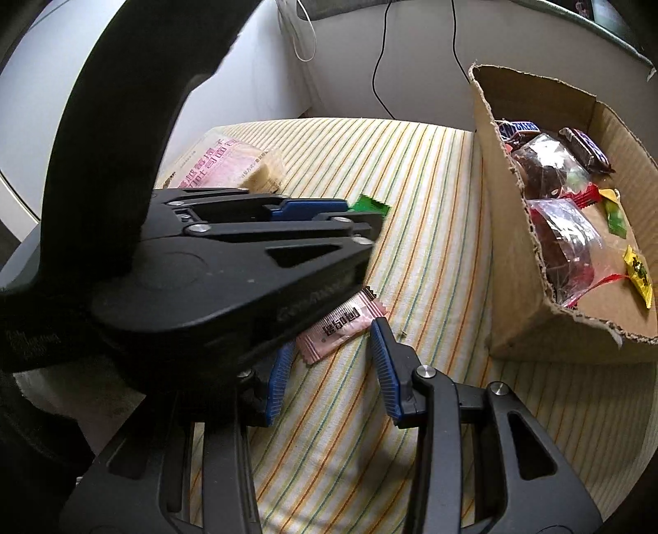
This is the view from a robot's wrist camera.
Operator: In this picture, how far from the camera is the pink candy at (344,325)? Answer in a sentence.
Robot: The camera sees the pink candy at (344,325) at a depth of 4.8 inches.
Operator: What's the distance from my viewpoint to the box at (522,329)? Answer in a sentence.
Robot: The distance from the camera to the box at (522,329) is 2.7 inches.
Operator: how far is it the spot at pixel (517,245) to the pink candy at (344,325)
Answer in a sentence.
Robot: The straight-line distance between the spot at pixel (517,245) and the pink candy at (344,325) is 3.5 inches.
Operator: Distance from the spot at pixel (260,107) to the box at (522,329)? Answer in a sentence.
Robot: The distance of the box at (522,329) from the spot at pixel (260,107) is about 22.5 inches.
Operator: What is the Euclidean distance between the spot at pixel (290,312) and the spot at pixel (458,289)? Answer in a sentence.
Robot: The actual distance between the spot at pixel (290,312) and the spot at pixel (458,289) is close to 4.1 inches.
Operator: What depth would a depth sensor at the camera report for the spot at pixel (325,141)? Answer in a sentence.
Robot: The distance from the camera to the spot at pixel (325,141) is 9.0 inches.
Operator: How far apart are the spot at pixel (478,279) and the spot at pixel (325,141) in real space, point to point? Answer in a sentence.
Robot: Taking depth into account, the spot at pixel (478,279) and the spot at pixel (325,141) are 7.4 inches apart.
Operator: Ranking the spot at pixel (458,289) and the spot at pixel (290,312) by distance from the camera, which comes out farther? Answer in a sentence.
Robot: Depth comparison of the spot at pixel (458,289) and the spot at pixel (290,312): the farther is the spot at pixel (458,289).
